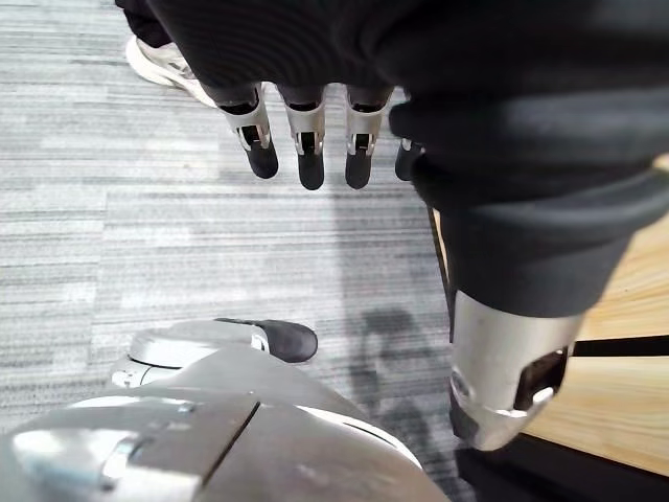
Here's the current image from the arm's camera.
Prompt: Looking at this photo, what's the depth of the grey striped carpet floor at 157,263 in meters? Digits only.
Response: 0.577

Prompt: Estimate the camera's range to the surface at 179,470. Give it in meters. Digits only.
Response: 0.102

Prompt: Compute the depth of the surface at 594,278 in camera coordinates. Give it in meters. Digits only.
Response: 0.062

